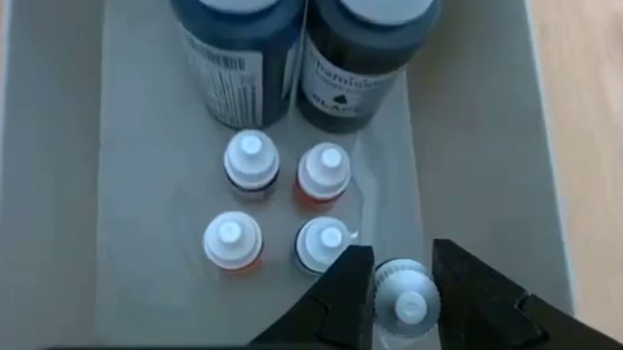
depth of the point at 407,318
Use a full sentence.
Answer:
Seen from the camera, the point at 407,318 lies at a depth of 3.3 inches.
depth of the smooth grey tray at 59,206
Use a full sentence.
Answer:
Seen from the camera, the smooth grey tray at 59,206 lies at a depth of 5.6 inches.
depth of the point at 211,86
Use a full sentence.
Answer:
Seen from the camera, the point at 211,86 lies at a depth of 5.5 inches.
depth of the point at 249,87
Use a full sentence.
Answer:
Seen from the camera, the point at 249,87 lies at a depth of 5.3 inches.
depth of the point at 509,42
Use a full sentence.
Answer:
Seen from the camera, the point at 509,42 lies at a depth of 4.8 inches.
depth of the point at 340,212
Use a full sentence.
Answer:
Seen from the camera, the point at 340,212 lies at a depth of 7.0 inches.
